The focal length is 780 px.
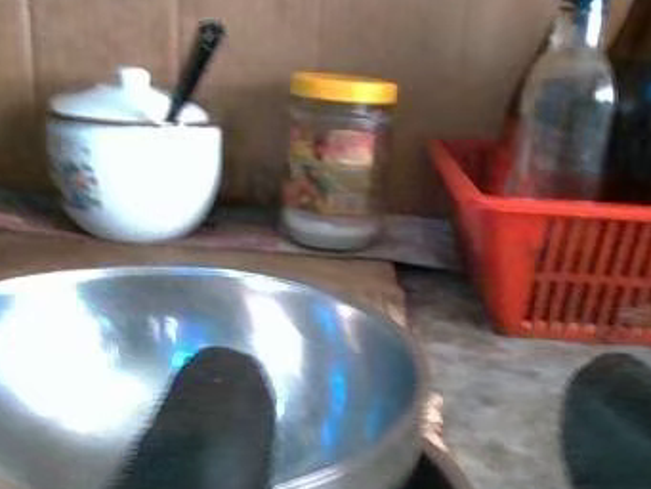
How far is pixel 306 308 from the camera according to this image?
0.245m

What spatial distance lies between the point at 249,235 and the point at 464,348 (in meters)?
0.210

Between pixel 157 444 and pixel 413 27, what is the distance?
547 mm

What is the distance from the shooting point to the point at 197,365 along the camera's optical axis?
10.0 cm

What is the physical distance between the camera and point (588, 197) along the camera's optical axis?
418 millimetres

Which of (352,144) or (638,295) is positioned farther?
(352,144)

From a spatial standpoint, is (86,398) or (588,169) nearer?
(86,398)

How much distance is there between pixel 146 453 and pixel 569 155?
0.379 m

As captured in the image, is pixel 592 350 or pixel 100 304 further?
pixel 592 350

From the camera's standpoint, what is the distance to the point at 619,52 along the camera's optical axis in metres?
0.443

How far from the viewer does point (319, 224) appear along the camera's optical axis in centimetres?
53.4

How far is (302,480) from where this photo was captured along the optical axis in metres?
0.147

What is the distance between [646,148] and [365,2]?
0.244 meters

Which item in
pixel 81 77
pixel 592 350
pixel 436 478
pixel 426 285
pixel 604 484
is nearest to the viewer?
pixel 604 484

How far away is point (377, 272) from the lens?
505 mm

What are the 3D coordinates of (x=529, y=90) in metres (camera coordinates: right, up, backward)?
(0.112, 0.083, -0.430)

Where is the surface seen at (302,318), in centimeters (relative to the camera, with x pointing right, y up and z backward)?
(-0.7, -2.4, -24.5)

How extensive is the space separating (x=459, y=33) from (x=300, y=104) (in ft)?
0.470

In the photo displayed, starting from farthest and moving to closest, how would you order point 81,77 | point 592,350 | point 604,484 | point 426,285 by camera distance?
point 81,77 > point 426,285 > point 592,350 > point 604,484

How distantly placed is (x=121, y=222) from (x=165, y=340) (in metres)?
0.283

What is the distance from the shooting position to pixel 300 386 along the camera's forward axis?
9.47 inches

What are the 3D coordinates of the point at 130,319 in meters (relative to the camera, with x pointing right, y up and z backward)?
(-0.062, -0.024, -0.248)

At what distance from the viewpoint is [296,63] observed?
596 millimetres
